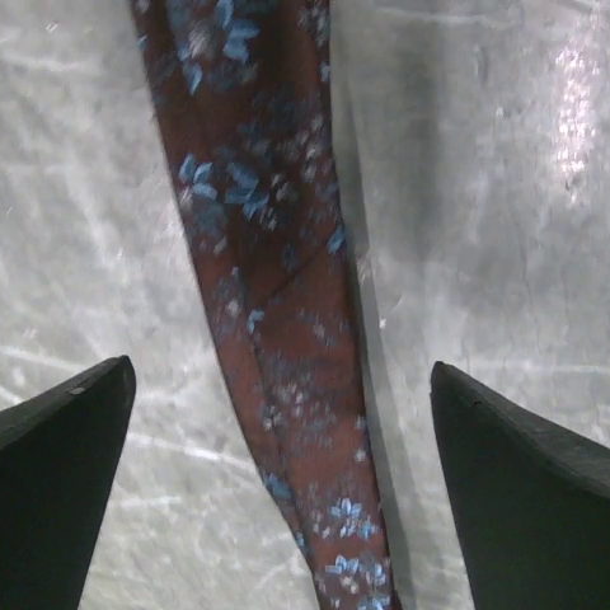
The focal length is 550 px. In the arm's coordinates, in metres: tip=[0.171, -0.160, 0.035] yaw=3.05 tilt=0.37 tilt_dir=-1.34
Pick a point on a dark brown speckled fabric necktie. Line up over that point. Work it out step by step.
Dark brown speckled fabric necktie: at (235, 51)
Going straight down, the gripper lands at: (290, 339)
Offset right in the picture: about -0.012 m
Offset up in the picture: about 0.078 m
Picture right, in the arm's axes = (cos(yaw), sin(yaw)) = (cos(3.05), sin(3.05)) = (-0.996, 0.091)
Picture up, in the arm's axes = (-sin(yaw), cos(yaw)) = (-0.091, -0.996)
Move = offset right * picture right + offset up * picture up = -0.012 * (-0.996, 0.091) + 0.078 * (-0.091, -0.996) = (0.005, -0.079) m
Target = tip + move = (0.171, -0.160) + (0.005, -0.079) = (0.176, -0.239) m
Distance to move = sqrt(0.005^2 + (-0.079)^2) = 0.079 m
Lined up before the move (within 0.02 m)? 0.079 >= 0.02, so no
